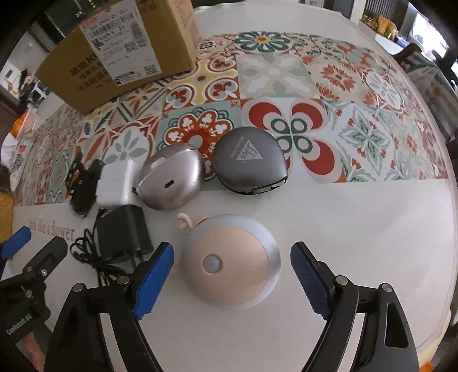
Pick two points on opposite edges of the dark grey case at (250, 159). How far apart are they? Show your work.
True size ≈ 5.3 cm
Endpoints: (214, 170), (283, 151)
Size in the image = sqrt((283 - 214)^2 + (170 - 151)^2) = 72 px
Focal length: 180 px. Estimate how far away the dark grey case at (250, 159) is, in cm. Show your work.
Depth = focal length * true size / size in the image = 180 * 5.3 / 72 = 13.2 cm
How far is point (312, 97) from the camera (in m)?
0.161
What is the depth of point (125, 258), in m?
0.124
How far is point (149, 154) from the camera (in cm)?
16.9
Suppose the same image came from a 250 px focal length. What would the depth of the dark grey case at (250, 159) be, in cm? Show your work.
Depth = focal length * true size / size in the image = 250 * 5.3 / 72 = 18.4 cm
